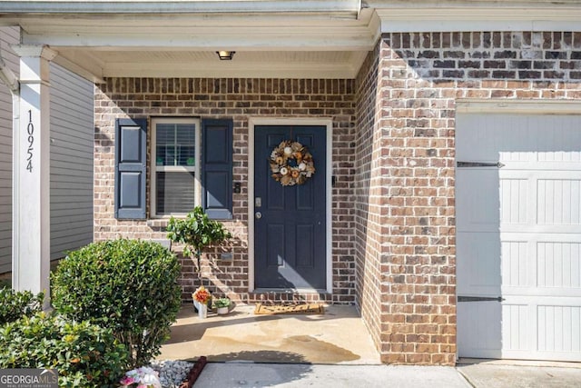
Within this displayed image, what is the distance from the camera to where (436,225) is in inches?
138

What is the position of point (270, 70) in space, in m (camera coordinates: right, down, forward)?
(-0.25, -1.50, 5.07)

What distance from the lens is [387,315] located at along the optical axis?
3514 millimetres

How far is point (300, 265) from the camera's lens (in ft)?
17.2

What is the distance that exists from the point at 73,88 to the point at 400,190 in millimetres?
7321

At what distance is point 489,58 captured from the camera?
11.5 ft

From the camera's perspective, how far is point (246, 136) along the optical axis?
5.18 metres

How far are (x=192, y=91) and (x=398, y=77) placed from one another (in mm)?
2700

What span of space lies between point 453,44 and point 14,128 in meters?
4.02

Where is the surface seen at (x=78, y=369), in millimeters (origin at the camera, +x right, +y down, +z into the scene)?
(-1227, 1014, 2420)

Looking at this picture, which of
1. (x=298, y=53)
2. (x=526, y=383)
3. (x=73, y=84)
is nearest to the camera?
(x=526, y=383)

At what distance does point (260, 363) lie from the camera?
3500 millimetres

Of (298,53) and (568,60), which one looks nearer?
(568,60)

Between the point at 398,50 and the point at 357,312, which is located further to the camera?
the point at 357,312

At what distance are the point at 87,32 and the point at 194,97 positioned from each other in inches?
58.3

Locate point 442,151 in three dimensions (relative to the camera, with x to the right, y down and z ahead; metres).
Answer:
(1.28, -0.36, 3.53)

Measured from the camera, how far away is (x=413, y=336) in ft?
11.5

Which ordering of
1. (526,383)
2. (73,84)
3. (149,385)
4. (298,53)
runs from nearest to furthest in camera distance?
(149,385) → (526,383) → (298,53) → (73,84)

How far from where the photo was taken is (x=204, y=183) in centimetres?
517

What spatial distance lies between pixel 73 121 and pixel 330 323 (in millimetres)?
6642

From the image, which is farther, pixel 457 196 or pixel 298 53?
pixel 298 53

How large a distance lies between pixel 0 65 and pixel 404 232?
3771 millimetres

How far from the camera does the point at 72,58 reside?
4402 mm
